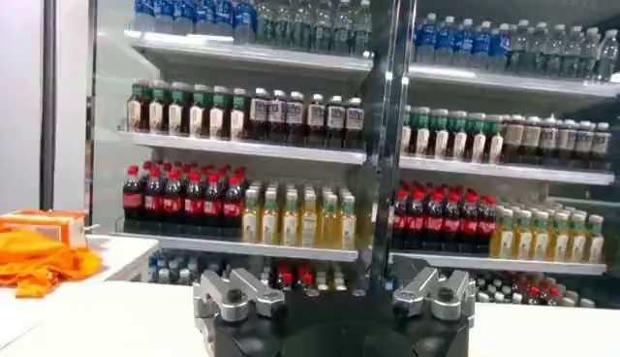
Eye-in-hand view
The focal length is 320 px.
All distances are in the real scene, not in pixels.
How far does the point at column 425, row 254 sit from the point at column 476, row 250? -> 0.22m
How far does the camera sit from the point at column 563, row 199? -> 1.49m
depth from camera for the point at column 267, row 263 -> 1.35m
How distant is the point at column 550, row 81 from the point at column 563, row 199? -> 0.58m
How far does the camera sit from the point at column 465, row 243? -> 1.25m
